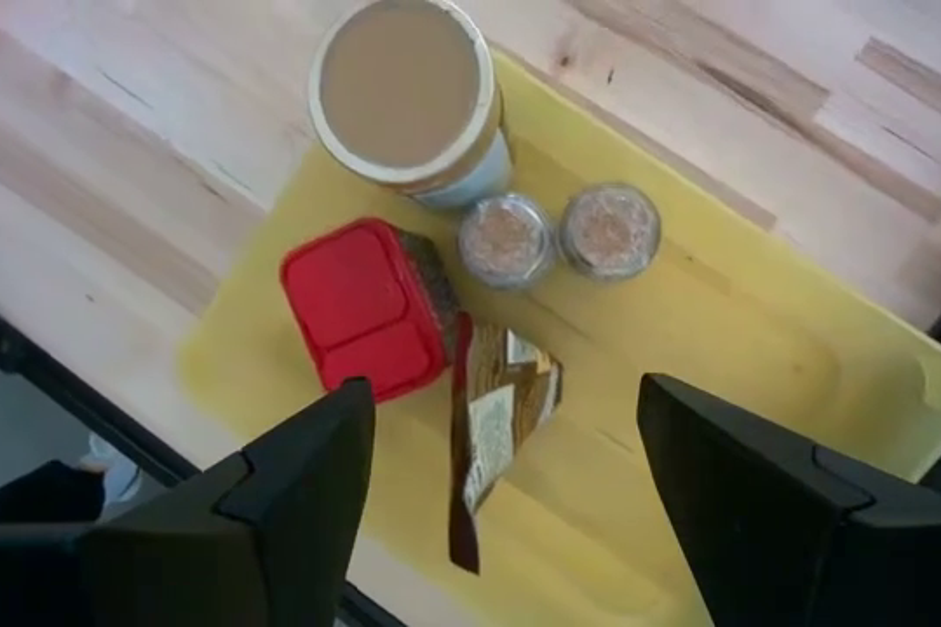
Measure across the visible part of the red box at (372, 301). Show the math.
Actual span ≈ 6.6 cm
Edge pixels: (341, 226), (409, 392)
Span in pixels = √((409 − 341)² + (392 − 226)²) = 179 px
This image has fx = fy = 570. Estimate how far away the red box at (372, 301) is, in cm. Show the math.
Depth = focal length × actual span / span in pixels = 570 × 6.6 / 179 = 21.0 cm
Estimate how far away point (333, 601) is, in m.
0.084
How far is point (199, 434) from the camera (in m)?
0.311
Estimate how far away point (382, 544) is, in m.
0.298
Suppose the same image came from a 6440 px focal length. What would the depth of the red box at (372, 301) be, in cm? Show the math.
Depth = focal length × actual span / span in pixels = 6440 × 6.6 / 179 = 237.5 cm
